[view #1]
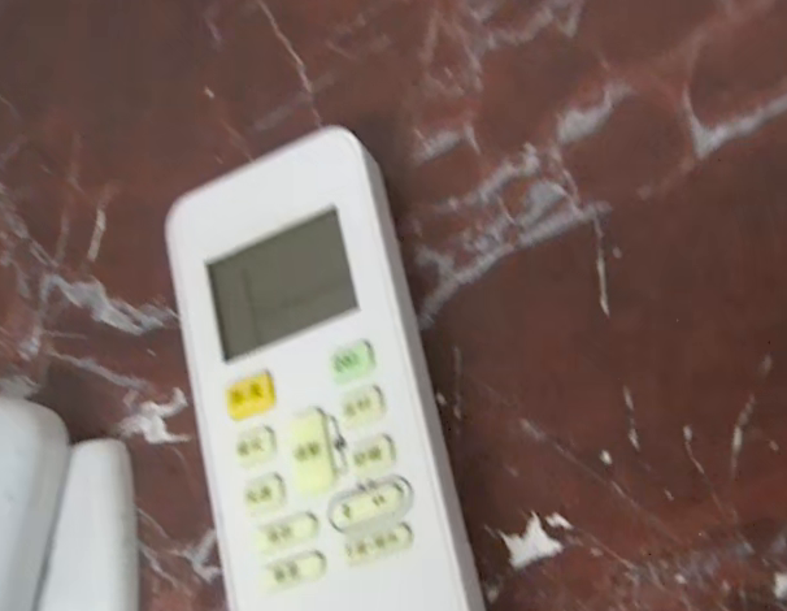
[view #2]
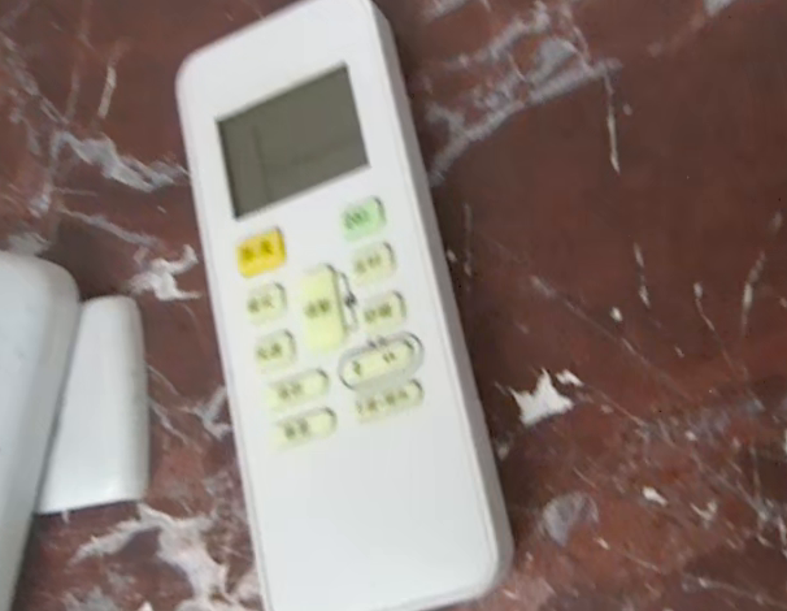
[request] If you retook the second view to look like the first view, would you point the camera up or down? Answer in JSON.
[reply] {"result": "up"}
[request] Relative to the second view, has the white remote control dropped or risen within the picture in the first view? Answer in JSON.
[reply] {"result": "dropped"}
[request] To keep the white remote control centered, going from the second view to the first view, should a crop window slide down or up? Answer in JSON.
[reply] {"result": "down"}
